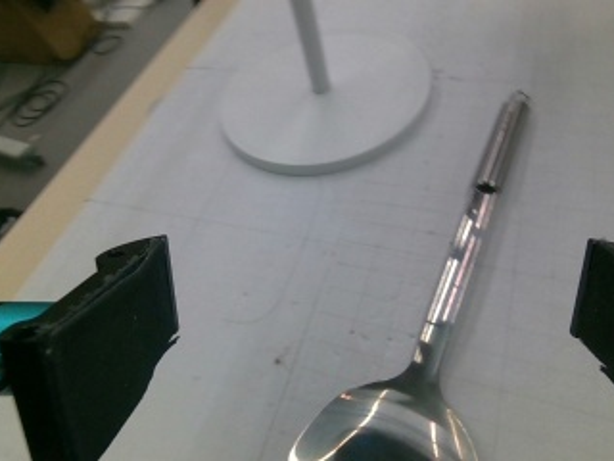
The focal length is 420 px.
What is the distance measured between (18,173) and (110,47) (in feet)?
2.582

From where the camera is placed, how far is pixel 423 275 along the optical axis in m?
0.286

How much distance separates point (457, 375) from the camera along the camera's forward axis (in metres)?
0.245

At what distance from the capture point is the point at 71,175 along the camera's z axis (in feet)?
1.490

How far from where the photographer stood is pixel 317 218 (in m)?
0.335

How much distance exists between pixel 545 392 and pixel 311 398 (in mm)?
137

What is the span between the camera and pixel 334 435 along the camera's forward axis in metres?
0.244

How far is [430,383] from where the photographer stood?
246 mm

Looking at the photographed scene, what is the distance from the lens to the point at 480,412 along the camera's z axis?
0.232m

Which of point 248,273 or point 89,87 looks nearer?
point 248,273

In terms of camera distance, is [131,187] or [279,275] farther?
[131,187]

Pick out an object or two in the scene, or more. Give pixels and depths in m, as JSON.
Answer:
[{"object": "spoon", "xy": [457, 260], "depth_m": 0.286}]

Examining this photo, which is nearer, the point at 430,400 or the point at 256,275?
the point at 430,400

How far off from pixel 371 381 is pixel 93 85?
78.52 inches

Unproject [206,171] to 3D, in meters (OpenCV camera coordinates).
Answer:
(-0.093, -0.055, 0.396)

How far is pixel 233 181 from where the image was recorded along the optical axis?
380 mm

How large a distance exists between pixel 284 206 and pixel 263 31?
282 millimetres

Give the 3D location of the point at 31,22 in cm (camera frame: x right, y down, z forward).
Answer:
(-115.9, -88.0, 182.0)
